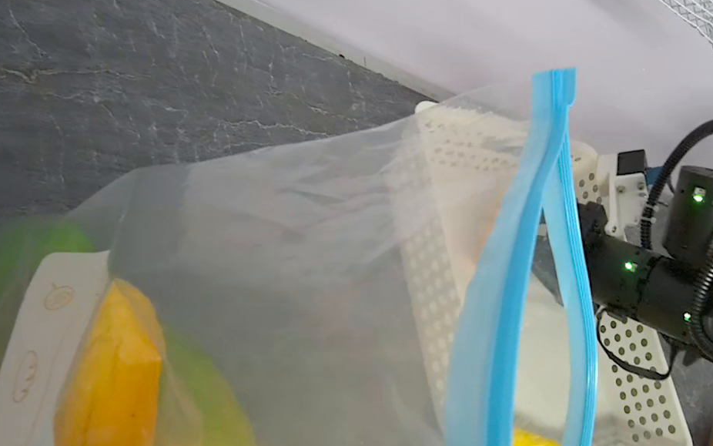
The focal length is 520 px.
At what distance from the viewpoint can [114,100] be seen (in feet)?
1.456

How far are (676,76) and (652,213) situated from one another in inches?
14.57

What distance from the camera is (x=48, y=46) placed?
17.41 inches

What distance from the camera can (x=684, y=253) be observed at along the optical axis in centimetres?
31.4

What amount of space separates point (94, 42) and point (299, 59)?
0.158 metres

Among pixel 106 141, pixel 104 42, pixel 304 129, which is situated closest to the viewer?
pixel 106 141

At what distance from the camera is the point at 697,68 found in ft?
1.955

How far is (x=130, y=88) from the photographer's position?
0.454 m

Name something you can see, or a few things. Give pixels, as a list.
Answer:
- zip-top bag [301, 283]

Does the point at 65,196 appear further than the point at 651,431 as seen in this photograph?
No

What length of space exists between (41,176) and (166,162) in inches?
2.82

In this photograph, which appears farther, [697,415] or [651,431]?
[697,415]

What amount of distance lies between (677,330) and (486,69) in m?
0.394

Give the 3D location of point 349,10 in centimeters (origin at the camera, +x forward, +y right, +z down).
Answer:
(57.4, 0.2, -19.8)

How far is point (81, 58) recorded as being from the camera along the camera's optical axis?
44.8cm

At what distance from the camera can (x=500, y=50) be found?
59.8 centimetres

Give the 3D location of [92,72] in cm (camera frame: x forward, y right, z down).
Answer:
(44.7, -17.5, -9.5)

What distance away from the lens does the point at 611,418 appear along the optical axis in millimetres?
503
